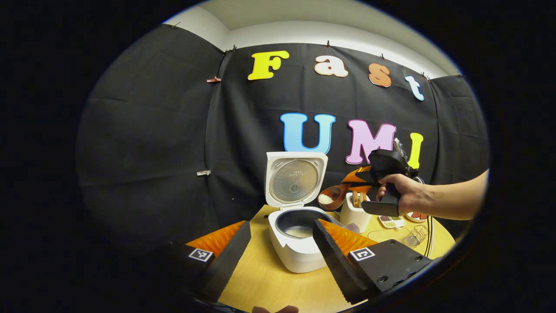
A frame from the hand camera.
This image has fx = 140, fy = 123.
Operator: Camera-to-spot at (266, 136) range? Report lengths in meters.
Robot: 0.834 m
Operator: Find the distance between the open rice cooker at (295, 243) and the camera. Report lengths in meters.
Robot: 0.299 m
Operator: Which of the two, the spot at (255, 262) or the spot at (360, 203), is further from the camera?
Robot: The spot at (360, 203)
Operator: I want to know how far the spot at (370, 215) is from the camera. Report lengths in meters.
Robot: 0.479 m
Operator: what depth is the spot at (262, 58) at
Report lengths in meters.
Robot: 0.747 m
